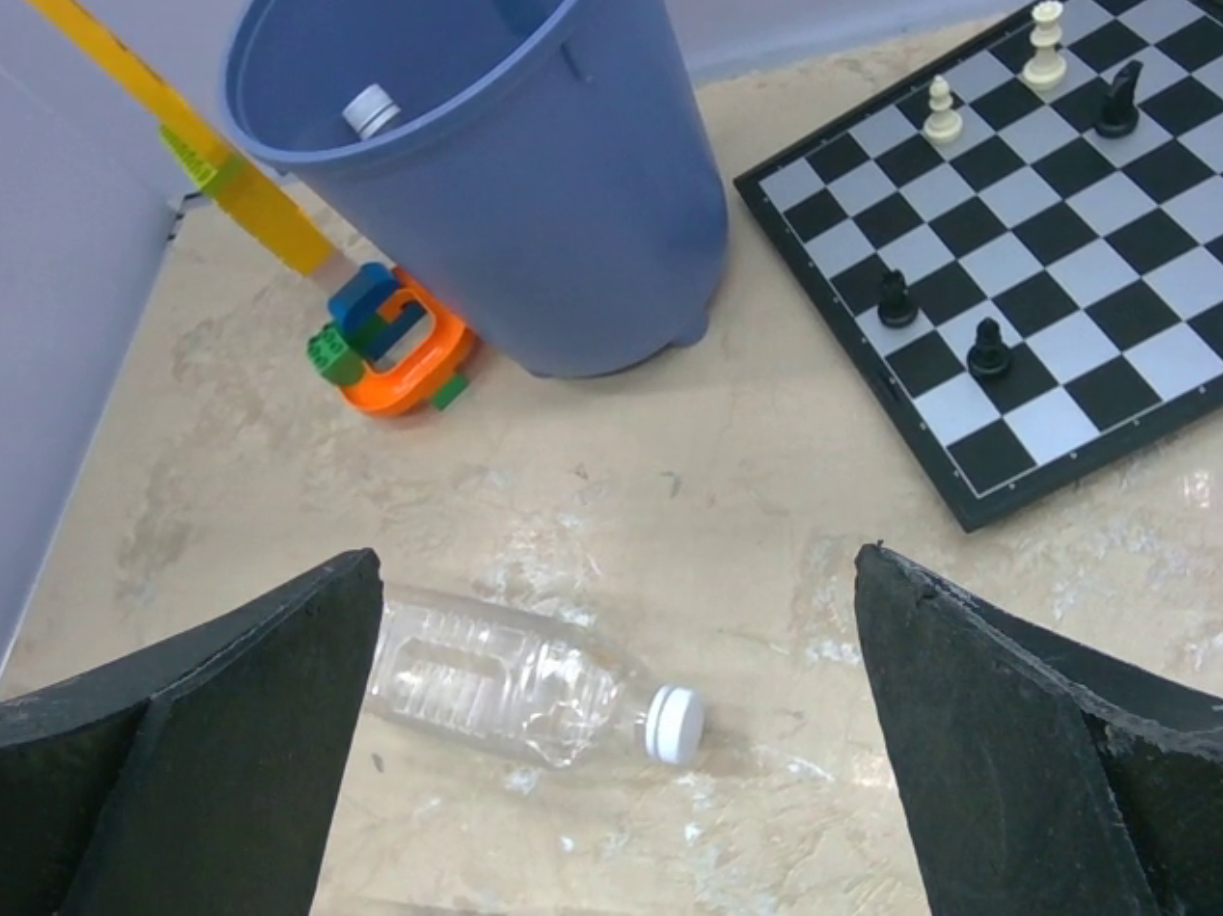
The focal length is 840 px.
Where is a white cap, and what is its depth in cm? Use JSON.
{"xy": [674, 724], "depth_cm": 43.5}
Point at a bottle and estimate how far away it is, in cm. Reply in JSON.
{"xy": [498, 679], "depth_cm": 46.4}
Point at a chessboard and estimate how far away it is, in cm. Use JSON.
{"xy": [1065, 232], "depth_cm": 49.8}
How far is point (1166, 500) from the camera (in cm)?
43.8
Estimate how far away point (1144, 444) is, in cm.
43.4
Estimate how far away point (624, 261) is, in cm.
48.7
